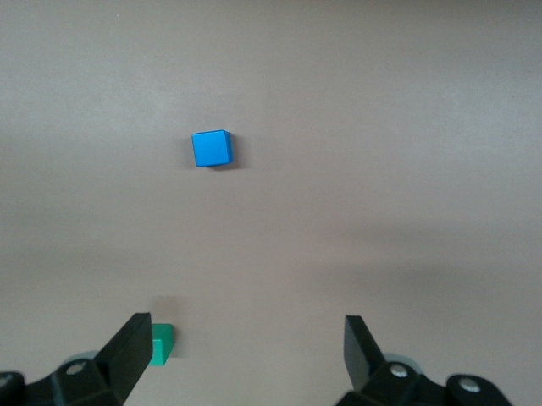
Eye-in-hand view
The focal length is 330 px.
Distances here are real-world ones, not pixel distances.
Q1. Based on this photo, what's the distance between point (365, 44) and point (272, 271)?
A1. About 391 mm

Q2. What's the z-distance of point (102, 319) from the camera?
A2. About 582 mm

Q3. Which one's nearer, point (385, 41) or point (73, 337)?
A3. Point (385, 41)

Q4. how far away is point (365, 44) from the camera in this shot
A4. About 495 mm

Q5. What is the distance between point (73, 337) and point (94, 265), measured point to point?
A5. About 150 mm

